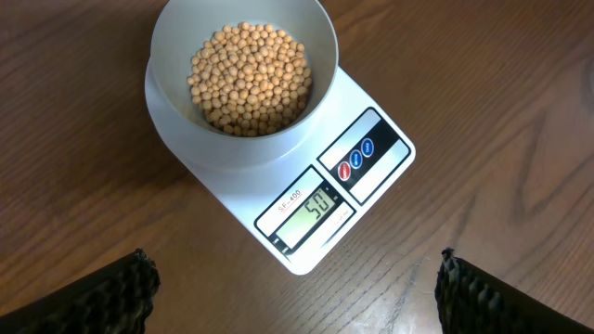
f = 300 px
Does the display measure less than 3 cm from side to side? Yes or no?
Answer: Yes
Actual length of the display, please. [cm]
Answer: 5.0 cm.
Find the distance between the white scale and the camera. [cm]
Answer: The depth is 24.6 cm.
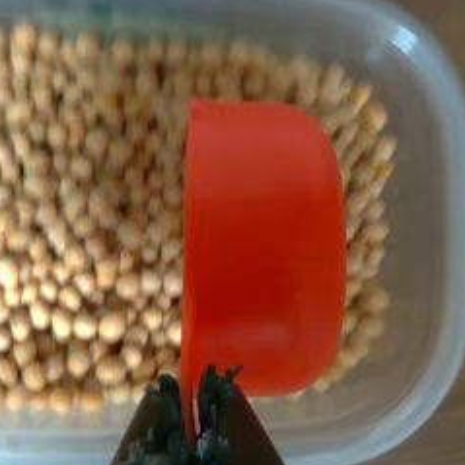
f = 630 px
Actual length of the scoop, please. [cm]
Answer: 5.6 cm.
Find the distance between the scoop and the camera. [cm]
Answer: The depth is 11.2 cm.
